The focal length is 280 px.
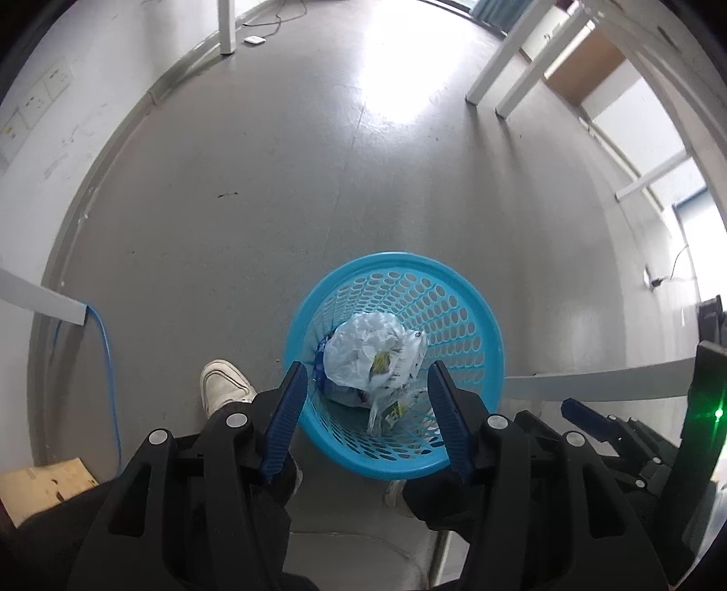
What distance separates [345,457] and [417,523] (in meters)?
0.405

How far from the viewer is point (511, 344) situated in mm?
617

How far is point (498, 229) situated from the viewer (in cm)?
69.4

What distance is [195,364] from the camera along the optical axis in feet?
1.453

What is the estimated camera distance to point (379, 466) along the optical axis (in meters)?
0.262

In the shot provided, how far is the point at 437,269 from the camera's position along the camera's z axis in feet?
1.096

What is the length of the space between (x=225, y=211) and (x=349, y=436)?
1.656 ft

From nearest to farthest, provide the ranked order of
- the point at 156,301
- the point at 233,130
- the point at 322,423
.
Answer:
the point at 322,423 < the point at 156,301 < the point at 233,130

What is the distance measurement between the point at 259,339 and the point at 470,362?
0.365 metres

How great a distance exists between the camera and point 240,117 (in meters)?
0.588

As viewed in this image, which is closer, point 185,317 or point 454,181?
point 185,317

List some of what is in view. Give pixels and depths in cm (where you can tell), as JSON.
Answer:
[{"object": "crumpled white plastic bag", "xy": [364, 350], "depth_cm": 40.5}, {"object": "blue cable", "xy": [111, 373]}, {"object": "blue perforated waste basket", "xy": [459, 291], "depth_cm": 34.0}]

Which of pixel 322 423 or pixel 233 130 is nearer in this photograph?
pixel 322 423

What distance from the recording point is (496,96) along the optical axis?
0.934m

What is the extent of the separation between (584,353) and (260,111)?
1222 millimetres

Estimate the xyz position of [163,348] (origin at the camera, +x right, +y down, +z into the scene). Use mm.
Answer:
(-395, 90, 431)

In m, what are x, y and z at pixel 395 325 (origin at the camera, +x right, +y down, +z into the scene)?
(0.044, 0.039, 0.447)

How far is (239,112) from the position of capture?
59.2 centimetres
